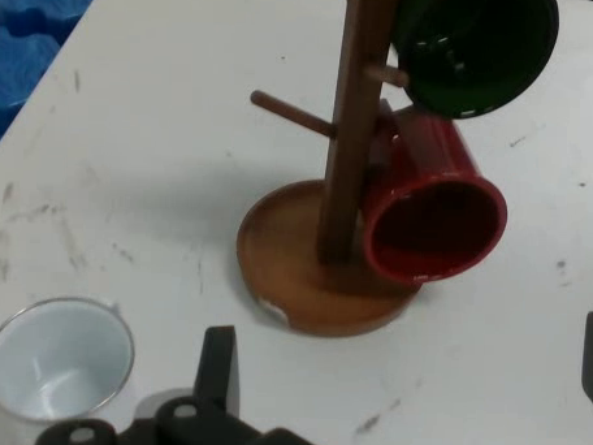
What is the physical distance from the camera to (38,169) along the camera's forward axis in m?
0.66

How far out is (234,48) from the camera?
0.79m

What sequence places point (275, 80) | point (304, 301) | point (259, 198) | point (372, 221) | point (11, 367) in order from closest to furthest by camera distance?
1. point (11, 367)
2. point (372, 221)
3. point (304, 301)
4. point (259, 198)
5. point (275, 80)

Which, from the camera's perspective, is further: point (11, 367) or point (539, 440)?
point (539, 440)

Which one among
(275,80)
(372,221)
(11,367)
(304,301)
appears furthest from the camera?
(275,80)

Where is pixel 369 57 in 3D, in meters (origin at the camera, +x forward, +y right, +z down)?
(0.459, 0.042, -0.095)

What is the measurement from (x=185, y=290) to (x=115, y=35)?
0.33m

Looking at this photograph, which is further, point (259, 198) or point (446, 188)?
point (259, 198)

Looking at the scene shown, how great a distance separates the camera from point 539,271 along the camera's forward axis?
0.63 metres

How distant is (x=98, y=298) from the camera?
0.58 metres

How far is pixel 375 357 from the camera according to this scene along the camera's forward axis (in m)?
0.56

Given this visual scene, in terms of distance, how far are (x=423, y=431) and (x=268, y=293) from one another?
14.4 centimetres

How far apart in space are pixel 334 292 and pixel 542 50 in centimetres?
22.4

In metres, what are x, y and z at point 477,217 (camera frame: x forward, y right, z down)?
(0.555, 0.127, -0.003)

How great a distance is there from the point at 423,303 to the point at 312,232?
0.331 ft

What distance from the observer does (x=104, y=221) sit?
24.62 inches

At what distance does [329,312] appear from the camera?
56.6 cm

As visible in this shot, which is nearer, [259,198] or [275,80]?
[259,198]

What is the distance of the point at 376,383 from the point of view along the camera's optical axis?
0.55 meters

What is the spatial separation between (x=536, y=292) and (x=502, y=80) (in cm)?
20.8

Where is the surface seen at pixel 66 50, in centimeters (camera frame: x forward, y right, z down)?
(76.7, -22.2, -16.7)

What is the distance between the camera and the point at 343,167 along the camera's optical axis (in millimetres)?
520

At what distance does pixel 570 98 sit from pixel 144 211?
0.42m
